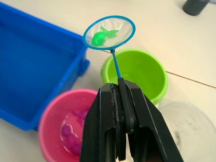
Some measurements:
Question: Find the distance between pixel (201, 7) and the camera. [cm] Format: JSON
Answer: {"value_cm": 44.4}

Question: What's farther from the viewpoint: pixel (76, 115) or pixel (76, 85)? Format: JSON
Answer: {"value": "pixel (76, 85)"}

Question: Camera-to-green fish near (100, 37) range (cm)? Format: JSON
Answer: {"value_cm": 19.0}

